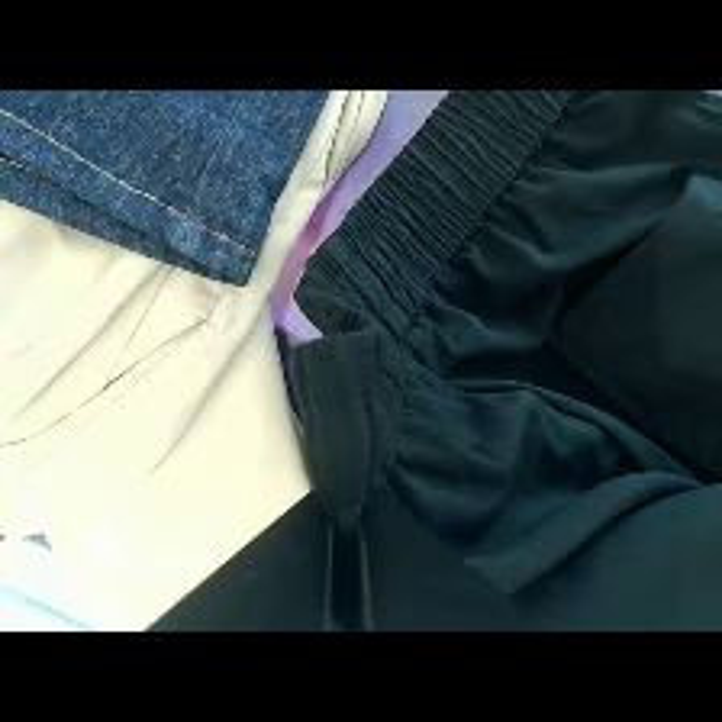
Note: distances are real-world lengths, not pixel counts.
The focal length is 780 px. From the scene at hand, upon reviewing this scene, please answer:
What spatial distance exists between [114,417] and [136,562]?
0.07m

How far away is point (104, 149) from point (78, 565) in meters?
0.19

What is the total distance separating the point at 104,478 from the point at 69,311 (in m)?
0.08

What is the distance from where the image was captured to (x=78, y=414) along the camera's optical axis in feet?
1.08

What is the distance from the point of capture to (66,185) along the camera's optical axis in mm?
298

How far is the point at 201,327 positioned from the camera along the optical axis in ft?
1.05

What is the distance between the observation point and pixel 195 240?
0.32m

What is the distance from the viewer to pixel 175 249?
0.31 meters

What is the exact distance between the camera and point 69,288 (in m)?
0.31

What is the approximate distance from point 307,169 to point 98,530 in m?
0.19

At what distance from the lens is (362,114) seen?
1.172 ft

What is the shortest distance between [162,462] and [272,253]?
103 millimetres

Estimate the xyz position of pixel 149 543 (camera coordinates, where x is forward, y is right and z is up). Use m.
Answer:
(0.352, -0.085, -0.077)

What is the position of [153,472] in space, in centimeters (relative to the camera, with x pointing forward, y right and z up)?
(34.0, -8.0, -4.3)

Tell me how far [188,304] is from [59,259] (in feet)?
0.17

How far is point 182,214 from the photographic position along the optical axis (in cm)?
31.3

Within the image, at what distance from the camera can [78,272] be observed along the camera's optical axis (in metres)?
0.31

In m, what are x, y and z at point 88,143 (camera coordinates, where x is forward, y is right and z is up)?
(0.302, -0.097, 0.090)
